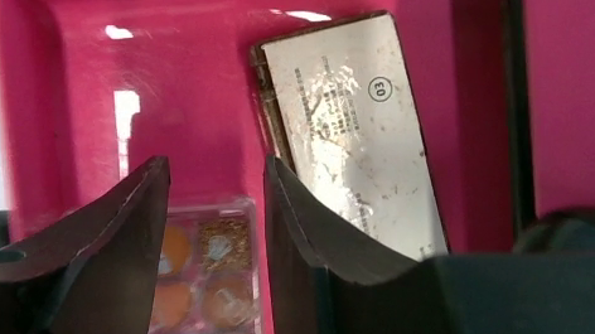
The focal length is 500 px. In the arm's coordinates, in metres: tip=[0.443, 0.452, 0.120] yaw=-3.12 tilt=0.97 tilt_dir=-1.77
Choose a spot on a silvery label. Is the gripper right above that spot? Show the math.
Silvery label: pixel (350, 125)
Going straight down, the gripper lands at: (195, 163)
Offset right in the picture: about 0.048 m
Offset up in the picture: about 0.014 m
Picture right, in the arm's axes = (cos(yaw), sin(yaw)) = (cos(-3.12), sin(-3.12)) = (-1.000, -0.022)
Picture up, in the arm's axes = (-sin(yaw), cos(yaw)) = (0.022, -1.000)
Move = offset right * picture right + offset up * picture up = 0.048 * (-1.000, -0.022) + 0.014 * (0.022, -1.000) = (-0.048, -0.015) m
Goal = tip + move = (0.443, 0.452) + (-0.048, -0.015) = (0.395, 0.437) m
Length of the move = sqrt((-0.048)^2 + (-0.015)^2) = 0.050 m
Lined up (within 0.02 m)? 0.050 >= 0.02, so no
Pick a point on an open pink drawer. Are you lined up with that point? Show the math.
Open pink drawer: pixel (86, 43)
Going straight down, the gripper lands at: (195, 163)
Offset right in the picture: about -0.038 m
Offset up in the picture: about 0.041 m
Picture right, in the arm's axes = (cos(yaw), sin(yaw)) = (cos(-3.12), sin(-3.12)) = (-1.000, -0.022)
Picture up, in the arm's axes = (-sin(yaw), cos(yaw)) = (0.022, -1.000)
Move = offset right * picture right + offset up * picture up = -0.038 * (-1.000, -0.022) + 0.041 * (0.022, -1.000) = (0.039, -0.040) m
Goal = tip + move = (0.443, 0.452) + (0.039, -0.040) = (0.482, 0.412) m
Length of the move = sqrt(0.039^2 + (-0.040)^2) = 0.056 m
Lined up (within 0.02 m)? 0.056 >= 0.02, so no
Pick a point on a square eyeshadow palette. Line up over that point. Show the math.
Square eyeshadow palette: pixel (210, 308)
Going straight down, the gripper lands at: (195, 163)
Offset right in the picture: about 0.006 m
Offset up in the picture: about -0.050 m
Picture right, in the arm's axes = (cos(yaw), sin(yaw)) = (cos(-3.12), sin(-3.12)) = (-1.000, -0.022)
Picture up, in the arm's axes = (-sin(yaw), cos(yaw)) = (0.022, -1.000)
Move = offset right * picture right + offset up * picture up = 0.006 * (-1.000, -0.022) + (-0.050) * (0.022, -1.000) = (-0.007, 0.050) m
Goal = tip + move = (0.443, 0.452) + (-0.007, 0.050) = (0.436, 0.502) m
Length of the move = sqrt((-0.007)^2 + 0.050^2) = 0.050 m
Lined up already (within 0.02 m)? 0.050 >= 0.02, so no
